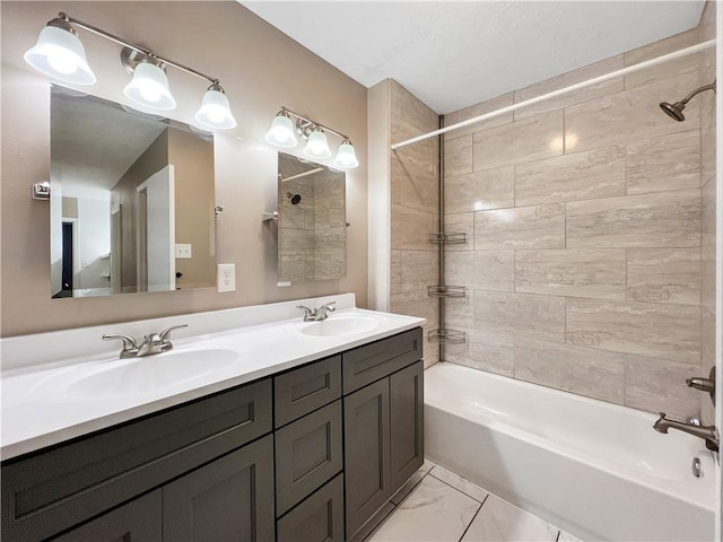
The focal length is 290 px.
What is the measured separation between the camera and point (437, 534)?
4.30ft

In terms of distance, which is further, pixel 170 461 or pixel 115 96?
pixel 115 96

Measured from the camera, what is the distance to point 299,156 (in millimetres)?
1627

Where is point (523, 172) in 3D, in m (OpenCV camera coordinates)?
(1.14, -0.70, 2.02)

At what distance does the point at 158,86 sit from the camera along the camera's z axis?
3.46ft

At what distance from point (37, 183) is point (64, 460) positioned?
835 mm

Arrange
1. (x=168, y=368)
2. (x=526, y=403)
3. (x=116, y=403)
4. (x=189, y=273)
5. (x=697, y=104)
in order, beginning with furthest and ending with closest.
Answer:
(x=526, y=403)
(x=697, y=104)
(x=189, y=273)
(x=168, y=368)
(x=116, y=403)

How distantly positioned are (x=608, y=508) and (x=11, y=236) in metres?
2.39

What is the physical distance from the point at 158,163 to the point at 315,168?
2.61 feet

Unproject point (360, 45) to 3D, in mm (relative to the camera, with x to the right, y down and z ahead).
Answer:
(-3, -1277, 1627)

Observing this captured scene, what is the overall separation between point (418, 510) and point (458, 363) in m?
1.14

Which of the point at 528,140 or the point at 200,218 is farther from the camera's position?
the point at 528,140

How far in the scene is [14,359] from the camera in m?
0.83

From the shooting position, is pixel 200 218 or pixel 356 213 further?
pixel 356 213

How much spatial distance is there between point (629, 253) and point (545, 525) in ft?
4.94

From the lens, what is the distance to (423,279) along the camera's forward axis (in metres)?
2.24

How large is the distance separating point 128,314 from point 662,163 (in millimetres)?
2658

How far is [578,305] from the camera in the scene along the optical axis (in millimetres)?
1827

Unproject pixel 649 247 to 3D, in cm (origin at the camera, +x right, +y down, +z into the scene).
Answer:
(161, -13, 160)

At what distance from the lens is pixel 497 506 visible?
4.82 ft

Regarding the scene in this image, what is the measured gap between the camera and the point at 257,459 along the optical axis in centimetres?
84

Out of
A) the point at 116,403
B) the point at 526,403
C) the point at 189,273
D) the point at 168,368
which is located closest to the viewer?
the point at 116,403

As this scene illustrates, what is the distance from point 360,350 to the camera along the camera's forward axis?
3.89 ft
